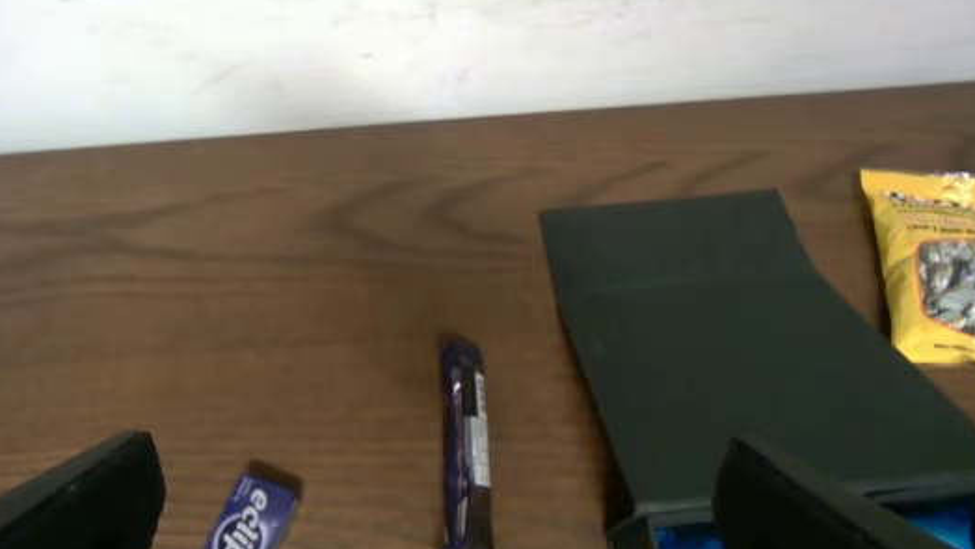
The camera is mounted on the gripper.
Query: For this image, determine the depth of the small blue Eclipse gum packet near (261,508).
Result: 36.3 centimeters from the camera.
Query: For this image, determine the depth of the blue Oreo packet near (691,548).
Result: 32.9 centimeters from the camera.
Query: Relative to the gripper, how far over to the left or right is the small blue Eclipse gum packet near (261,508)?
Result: About 10.3 centimeters left, I think.
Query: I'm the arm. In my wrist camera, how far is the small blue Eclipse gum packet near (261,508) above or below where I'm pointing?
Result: Just 22.7 centimeters down.
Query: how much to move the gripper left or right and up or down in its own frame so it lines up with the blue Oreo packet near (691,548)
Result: The sideways and vertical offset from the gripper's axis to the blue Oreo packet near (691,548) is 14.2 centimeters right and 21.8 centimeters down.
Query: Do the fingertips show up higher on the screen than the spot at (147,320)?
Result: No.
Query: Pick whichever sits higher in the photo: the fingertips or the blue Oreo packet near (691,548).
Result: The fingertips are higher in the photo.
